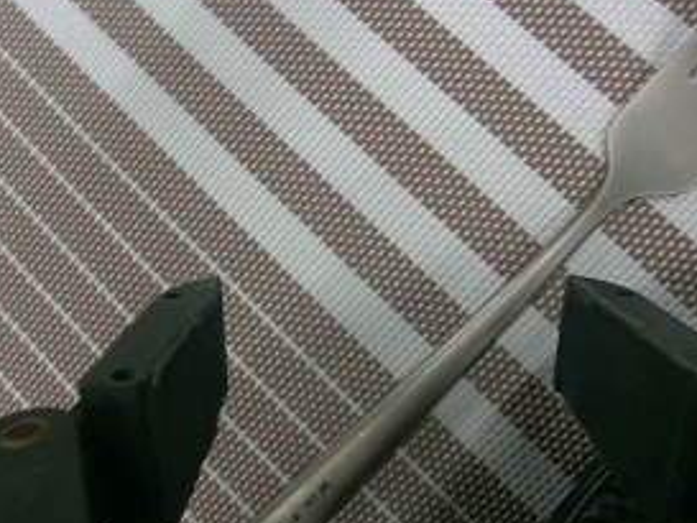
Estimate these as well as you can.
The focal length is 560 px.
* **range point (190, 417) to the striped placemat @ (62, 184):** 9.8 centimetres
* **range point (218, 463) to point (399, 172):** 8.6 centimetres
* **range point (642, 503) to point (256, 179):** 10.7 centimetres
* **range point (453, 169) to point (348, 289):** 3.8 centimetres
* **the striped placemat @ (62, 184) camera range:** 15.0 centimetres
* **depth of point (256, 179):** 14.1 centimetres
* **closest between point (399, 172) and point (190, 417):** point (190, 417)
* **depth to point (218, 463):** 14.0 centimetres
